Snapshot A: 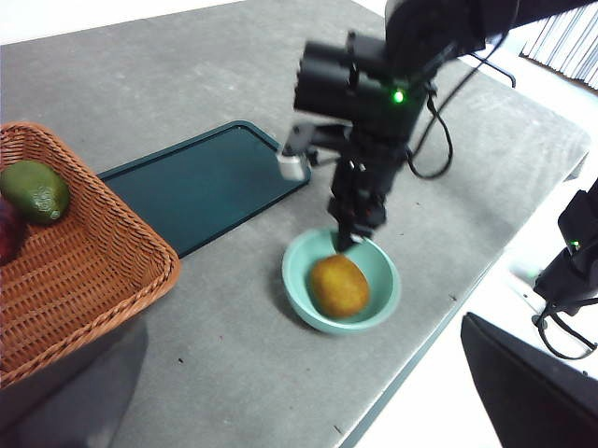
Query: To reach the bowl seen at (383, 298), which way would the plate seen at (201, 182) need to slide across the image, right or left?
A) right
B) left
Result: A) right
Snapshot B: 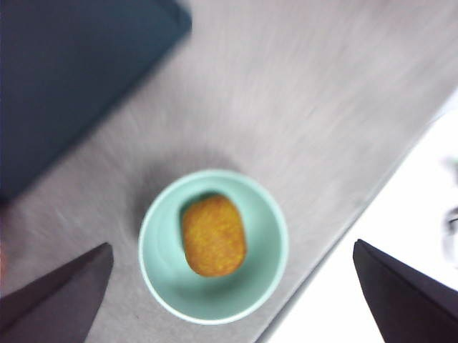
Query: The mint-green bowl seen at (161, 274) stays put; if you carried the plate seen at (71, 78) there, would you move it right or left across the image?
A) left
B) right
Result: B) right
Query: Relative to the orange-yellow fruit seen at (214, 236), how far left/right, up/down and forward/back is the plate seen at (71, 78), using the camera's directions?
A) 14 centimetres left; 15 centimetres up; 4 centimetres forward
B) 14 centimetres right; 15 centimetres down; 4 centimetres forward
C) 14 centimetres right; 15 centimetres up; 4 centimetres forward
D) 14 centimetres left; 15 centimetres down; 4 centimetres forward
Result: A) 14 centimetres left; 15 centimetres up; 4 centimetres forward
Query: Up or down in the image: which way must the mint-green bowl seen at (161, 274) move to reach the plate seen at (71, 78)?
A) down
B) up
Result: B) up
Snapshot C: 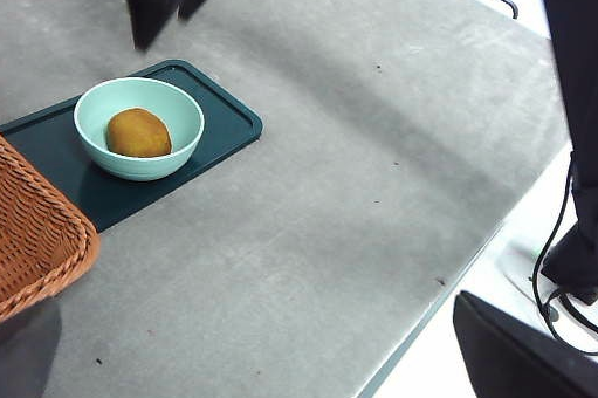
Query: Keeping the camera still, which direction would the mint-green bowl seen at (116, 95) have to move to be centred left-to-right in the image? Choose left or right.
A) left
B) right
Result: B) right
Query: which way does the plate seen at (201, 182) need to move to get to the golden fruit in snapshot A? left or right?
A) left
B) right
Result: B) right
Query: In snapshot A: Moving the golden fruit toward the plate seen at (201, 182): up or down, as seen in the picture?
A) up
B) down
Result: A) up
